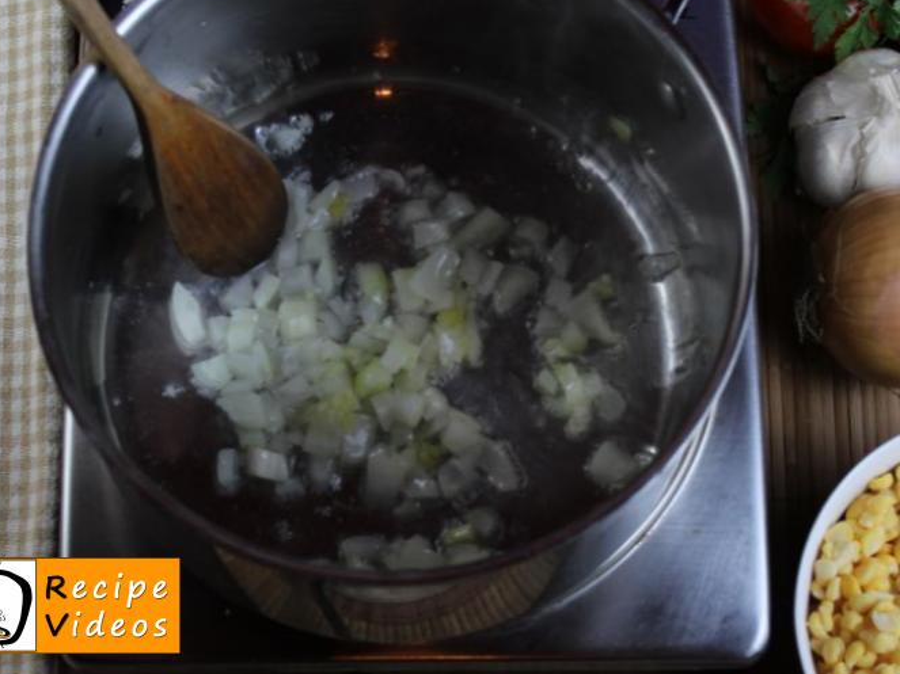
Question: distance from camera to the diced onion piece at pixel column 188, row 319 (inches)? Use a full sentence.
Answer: The range from the camera to the diced onion piece at pixel column 188, row 319 is 18.6 inches.

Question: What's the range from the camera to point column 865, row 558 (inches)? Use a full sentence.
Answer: Point column 865, row 558 lies at roughly 17.9 inches from the camera.

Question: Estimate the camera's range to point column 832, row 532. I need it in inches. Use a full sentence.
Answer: The z-distance from the camera to point column 832, row 532 is 17.9 inches.

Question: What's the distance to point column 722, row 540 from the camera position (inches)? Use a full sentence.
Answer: Point column 722, row 540 lies at roughly 17.5 inches from the camera.

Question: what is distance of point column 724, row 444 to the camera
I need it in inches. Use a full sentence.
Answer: Looking through the camera, point column 724, row 444 is about 17.8 inches away.

